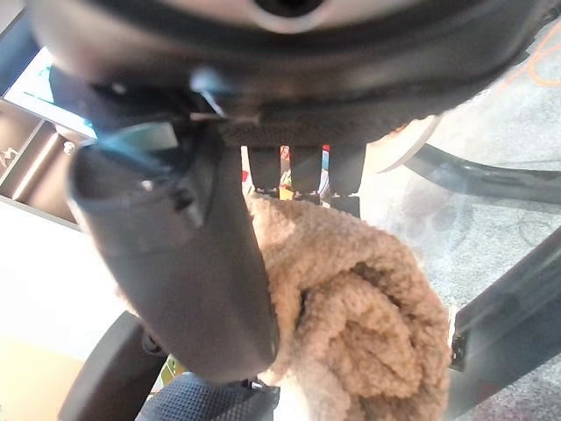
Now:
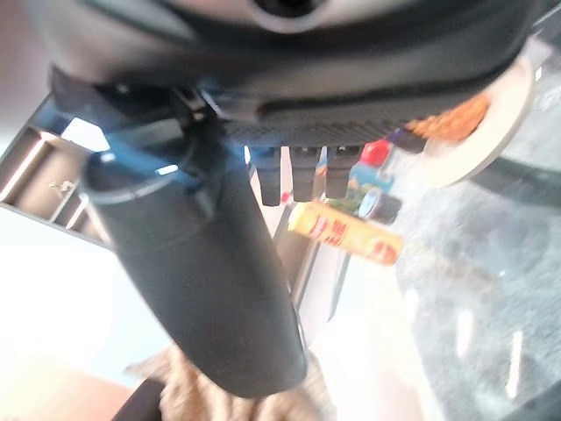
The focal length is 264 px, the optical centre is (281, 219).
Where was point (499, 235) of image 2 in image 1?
[434, 219]
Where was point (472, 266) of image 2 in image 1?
[410, 245]
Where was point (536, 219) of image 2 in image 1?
[463, 206]
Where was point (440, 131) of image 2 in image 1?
hidden
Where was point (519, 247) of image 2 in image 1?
[448, 230]
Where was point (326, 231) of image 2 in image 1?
hidden
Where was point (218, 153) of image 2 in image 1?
on the gripper
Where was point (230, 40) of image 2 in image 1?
on the gripper
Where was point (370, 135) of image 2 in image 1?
on the gripper
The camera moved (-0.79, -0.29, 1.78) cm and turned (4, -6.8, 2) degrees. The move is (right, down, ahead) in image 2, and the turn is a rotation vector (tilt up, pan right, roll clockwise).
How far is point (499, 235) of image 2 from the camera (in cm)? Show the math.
Same point in image 1: (434, 219)
Lens distortion: small
With the camera's turn undone = (434, 219) rotated by (-4, 6.8, -2) degrees = (480, 232)
Disparity in x = 480 − 499 = -19 px
Pixels from centre = 480 − 281 = 199 px
Depth = (focal length × move right − pixels from centre × move ahead) ÷ disparity = (264 × (-0.79) − 199 × 1.78) ÷ (-19) = (-208.56 − 354.22) ÷ (-19) = -562.78 ÷ (-19) = 29.6 cm
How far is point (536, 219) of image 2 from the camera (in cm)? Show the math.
Same point in image 1: (463, 206)
Lens distortion: small
With the camera's turn undone = (463, 206) rotated by (-4, 6.8, -2) degrees = (513, 217)
Disparity in x = 513 − 536 = -23 px
Pixels from centre = 513 − 281 = 232 px
Depth = (focal length × move right − pixels from centre × move ahead) ÷ disparity = (264 × (-0.79) − 232 × 1.78) ÷ (-23) = (-208.56 − 412.96) ÷ (-23) = -621.52 ÷ (-23) = 27.0 cm
